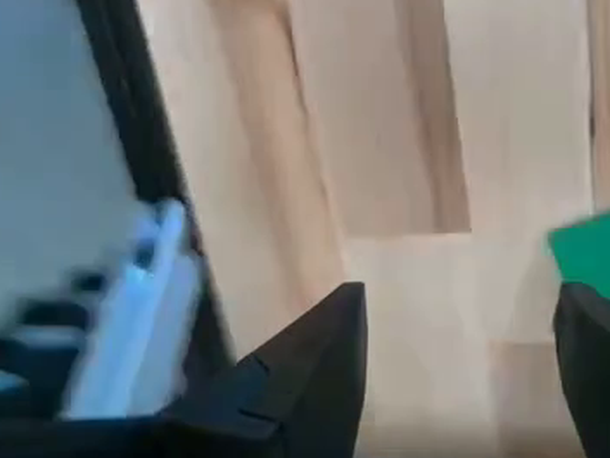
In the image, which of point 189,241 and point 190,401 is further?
point 189,241

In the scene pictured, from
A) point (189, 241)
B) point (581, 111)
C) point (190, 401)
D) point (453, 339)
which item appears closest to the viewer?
point (190, 401)

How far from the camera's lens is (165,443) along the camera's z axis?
0.04 m

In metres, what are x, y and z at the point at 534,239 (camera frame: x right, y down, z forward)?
(0.067, 0.003, 0.156)

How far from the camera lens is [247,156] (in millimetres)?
189

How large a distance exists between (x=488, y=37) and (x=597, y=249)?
0.07 m

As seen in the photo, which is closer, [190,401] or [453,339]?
[190,401]

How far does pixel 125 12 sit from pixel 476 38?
4.42 inches

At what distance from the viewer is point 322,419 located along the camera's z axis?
0.08m

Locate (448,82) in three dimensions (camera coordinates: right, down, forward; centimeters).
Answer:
(4.0, -4.1, 15.1)

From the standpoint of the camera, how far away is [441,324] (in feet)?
0.59

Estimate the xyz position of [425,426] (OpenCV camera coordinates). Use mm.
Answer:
(43, 70, 197)

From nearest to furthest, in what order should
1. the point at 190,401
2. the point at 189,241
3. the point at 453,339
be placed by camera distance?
1. the point at 190,401
2. the point at 453,339
3. the point at 189,241

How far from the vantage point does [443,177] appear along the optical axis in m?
0.16

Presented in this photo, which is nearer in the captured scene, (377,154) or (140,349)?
(377,154)

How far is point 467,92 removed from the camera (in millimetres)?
150

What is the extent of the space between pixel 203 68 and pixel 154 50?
0.02 metres

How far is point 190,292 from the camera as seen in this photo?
20.5 cm

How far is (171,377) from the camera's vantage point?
19.7cm

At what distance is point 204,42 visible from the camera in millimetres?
181

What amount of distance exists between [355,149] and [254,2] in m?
0.05

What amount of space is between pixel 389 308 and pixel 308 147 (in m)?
0.06

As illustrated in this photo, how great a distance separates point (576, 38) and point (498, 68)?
0.02 m
